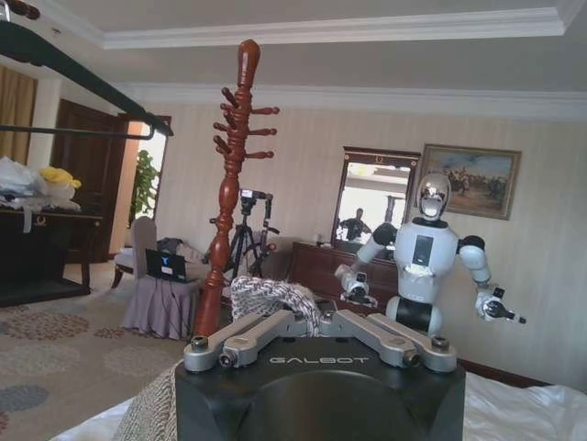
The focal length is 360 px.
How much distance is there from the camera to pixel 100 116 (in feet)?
15.597

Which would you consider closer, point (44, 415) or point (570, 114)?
point (44, 415)

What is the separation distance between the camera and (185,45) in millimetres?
3302

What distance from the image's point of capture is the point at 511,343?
3.102 metres

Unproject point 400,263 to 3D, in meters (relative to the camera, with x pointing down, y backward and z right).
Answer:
(0.196, -1.766, 0.545)

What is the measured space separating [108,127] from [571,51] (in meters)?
5.013

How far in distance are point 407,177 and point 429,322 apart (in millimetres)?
1964

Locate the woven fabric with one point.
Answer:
[271,296]

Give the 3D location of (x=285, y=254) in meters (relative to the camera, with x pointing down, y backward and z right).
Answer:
(0.322, -3.673, -0.039)

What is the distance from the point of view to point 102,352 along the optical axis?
2.412 m

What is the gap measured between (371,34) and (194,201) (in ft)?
9.094

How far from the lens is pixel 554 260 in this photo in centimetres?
301.0

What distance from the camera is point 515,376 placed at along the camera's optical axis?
306.6 centimetres

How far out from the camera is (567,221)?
2.984m

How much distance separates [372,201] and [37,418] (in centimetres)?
297.9

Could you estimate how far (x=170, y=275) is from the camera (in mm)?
2953

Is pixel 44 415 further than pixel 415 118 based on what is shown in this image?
No

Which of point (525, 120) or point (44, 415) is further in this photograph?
point (525, 120)
